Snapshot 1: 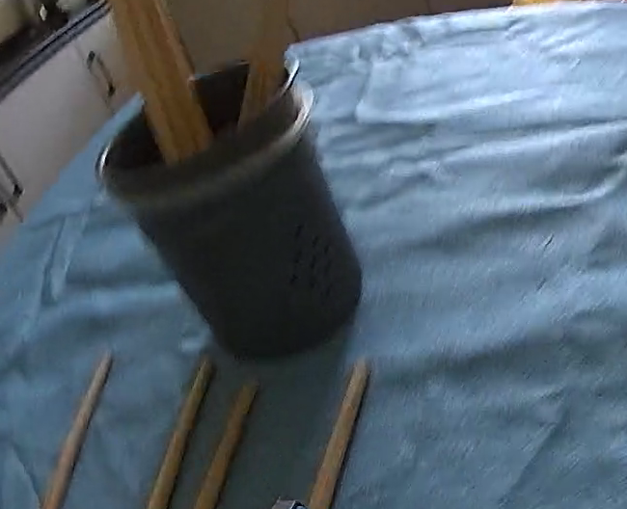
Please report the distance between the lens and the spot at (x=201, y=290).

about 9.0 in

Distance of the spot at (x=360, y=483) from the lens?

about 7.4 in

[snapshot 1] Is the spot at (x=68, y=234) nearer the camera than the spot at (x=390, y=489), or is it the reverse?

the spot at (x=390, y=489)

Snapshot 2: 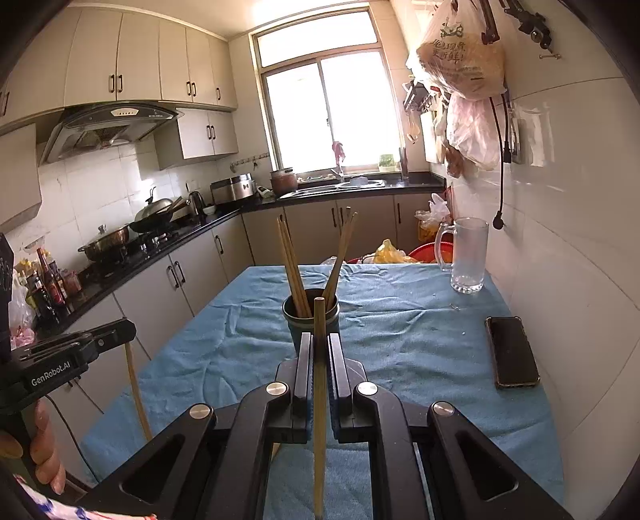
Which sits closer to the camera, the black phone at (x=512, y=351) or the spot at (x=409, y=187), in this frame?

the black phone at (x=512, y=351)

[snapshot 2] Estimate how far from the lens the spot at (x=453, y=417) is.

about 2.2 in

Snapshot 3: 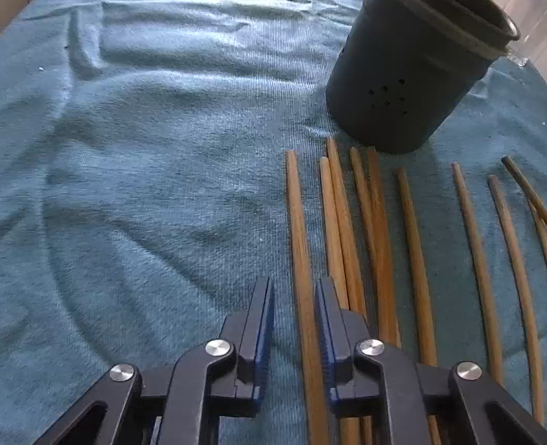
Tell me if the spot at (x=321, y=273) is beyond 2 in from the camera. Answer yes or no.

yes

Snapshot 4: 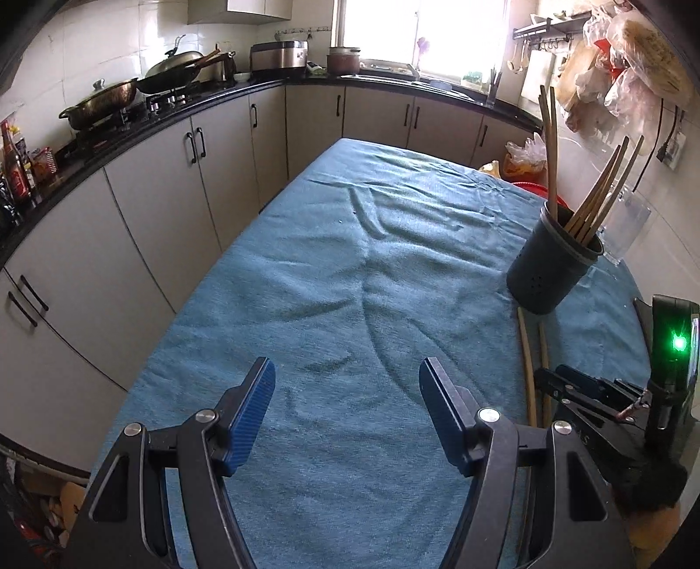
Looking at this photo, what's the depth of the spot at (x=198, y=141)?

about 30.5 in

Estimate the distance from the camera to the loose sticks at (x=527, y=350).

about 8.2 in

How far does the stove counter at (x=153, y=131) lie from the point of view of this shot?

about 22.0 in

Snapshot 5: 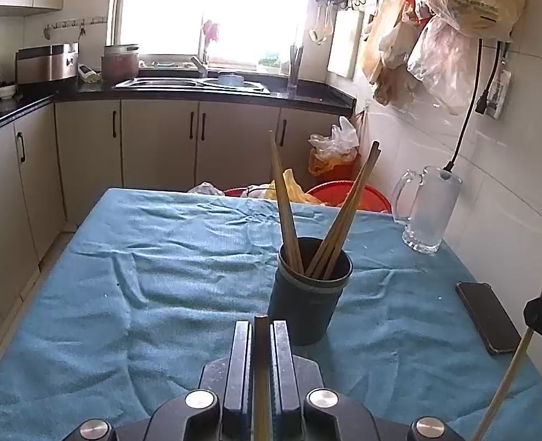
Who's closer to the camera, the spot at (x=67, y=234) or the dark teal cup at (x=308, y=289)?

the dark teal cup at (x=308, y=289)

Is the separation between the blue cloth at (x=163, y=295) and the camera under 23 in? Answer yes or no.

yes

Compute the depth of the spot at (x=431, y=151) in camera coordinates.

about 36.0 in

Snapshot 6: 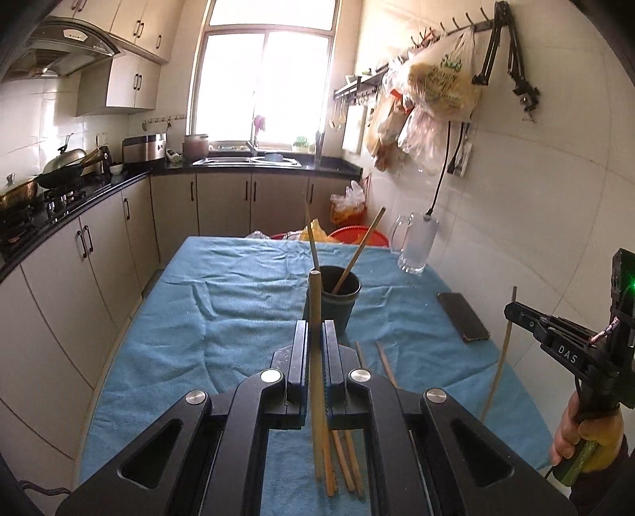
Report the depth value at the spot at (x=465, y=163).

about 24.4 in

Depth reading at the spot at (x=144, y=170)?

about 48.7 in

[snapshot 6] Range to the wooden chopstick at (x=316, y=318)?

about 5.1 in

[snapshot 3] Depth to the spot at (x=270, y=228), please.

about 5.7 in

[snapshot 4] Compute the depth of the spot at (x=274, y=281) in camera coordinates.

about 9.4 in

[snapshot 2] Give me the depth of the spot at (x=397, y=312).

about 17.9 in

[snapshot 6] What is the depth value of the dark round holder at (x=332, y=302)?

about 13.3 in

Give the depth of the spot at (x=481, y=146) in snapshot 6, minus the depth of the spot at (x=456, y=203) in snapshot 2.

-20.9 in

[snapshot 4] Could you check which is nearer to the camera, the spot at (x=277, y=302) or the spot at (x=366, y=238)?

the spot at (x=277, y=302)

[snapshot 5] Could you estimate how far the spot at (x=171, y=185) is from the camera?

about 64.3 in

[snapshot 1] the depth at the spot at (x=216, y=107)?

about 9.6 in

